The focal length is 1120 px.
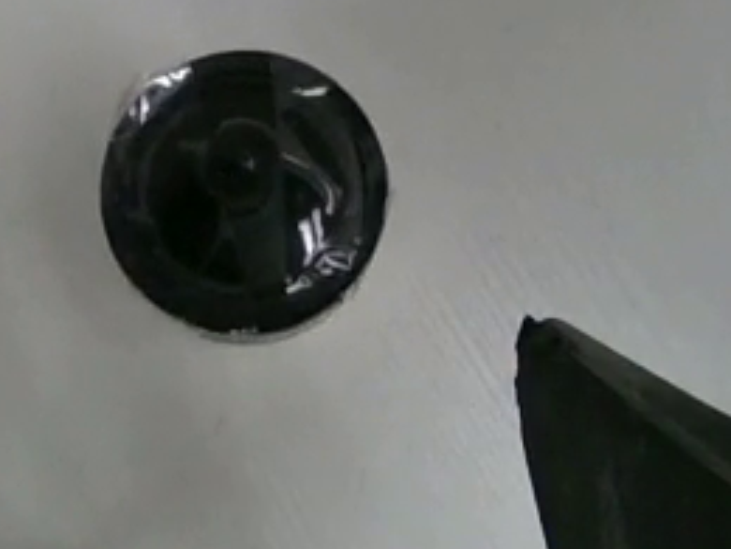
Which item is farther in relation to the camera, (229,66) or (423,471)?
(423,471)

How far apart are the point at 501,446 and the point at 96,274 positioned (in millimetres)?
133

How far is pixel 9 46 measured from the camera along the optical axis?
337 mm

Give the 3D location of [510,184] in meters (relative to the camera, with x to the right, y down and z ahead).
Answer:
(0.044, -0.028, 0.350)

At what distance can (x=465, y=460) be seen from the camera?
1.128 ft

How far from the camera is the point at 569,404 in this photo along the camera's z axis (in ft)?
0.43

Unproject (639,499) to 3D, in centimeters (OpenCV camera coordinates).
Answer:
(2.6, 2.1, 11.0)

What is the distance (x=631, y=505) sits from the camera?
113mm

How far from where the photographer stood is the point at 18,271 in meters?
0.33

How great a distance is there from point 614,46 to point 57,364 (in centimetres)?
20.0

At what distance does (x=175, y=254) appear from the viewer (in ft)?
0.75

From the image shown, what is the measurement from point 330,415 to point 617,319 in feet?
0.30

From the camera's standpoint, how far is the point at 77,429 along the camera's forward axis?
33.2 cm

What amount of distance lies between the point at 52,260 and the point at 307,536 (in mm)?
114

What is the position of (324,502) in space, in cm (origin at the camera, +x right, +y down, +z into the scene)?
(-1.3, 6.8, 33.9)

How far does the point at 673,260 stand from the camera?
0.35 metres

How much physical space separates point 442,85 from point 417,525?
13.4 cm

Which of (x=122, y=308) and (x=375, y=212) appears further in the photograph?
(x=122, y=308)

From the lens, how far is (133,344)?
336 millimetres

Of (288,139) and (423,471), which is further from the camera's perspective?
(423,471)

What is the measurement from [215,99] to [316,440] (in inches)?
5.51
